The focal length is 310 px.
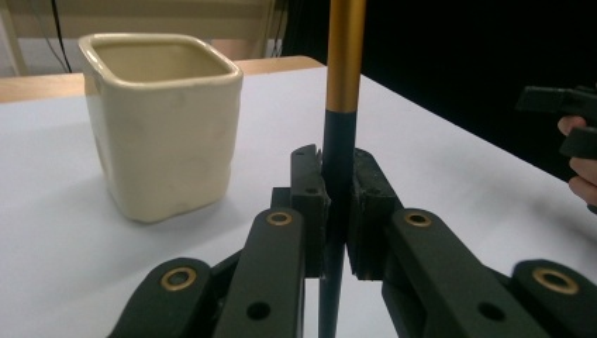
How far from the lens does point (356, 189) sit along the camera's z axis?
0.275ft

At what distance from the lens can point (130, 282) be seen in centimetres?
18.5

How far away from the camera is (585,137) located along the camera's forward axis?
23.0 cm

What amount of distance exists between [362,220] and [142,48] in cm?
20.6

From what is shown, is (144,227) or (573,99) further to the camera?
(573,99)

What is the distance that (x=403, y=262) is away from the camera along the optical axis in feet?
0.220

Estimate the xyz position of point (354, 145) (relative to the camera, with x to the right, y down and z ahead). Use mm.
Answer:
(16, -7, 87)

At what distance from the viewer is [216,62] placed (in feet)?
0.702

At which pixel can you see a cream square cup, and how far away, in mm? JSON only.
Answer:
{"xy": [164, 123], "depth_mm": 170}

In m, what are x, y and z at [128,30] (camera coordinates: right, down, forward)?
(-0.766, -0.627, 1.369)

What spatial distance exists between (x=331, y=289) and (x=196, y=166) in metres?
0.137

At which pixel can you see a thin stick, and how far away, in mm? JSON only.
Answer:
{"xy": [342, 106], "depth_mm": 82}

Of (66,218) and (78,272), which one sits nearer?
(78,272)

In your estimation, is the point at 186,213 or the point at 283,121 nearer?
the point at 186,213

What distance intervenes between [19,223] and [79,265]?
2.19 inches

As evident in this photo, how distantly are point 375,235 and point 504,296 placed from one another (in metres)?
0.034

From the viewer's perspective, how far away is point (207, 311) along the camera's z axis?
2.25 inches

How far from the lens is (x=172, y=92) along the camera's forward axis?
16.3 cm

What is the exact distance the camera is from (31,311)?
0.162 metres
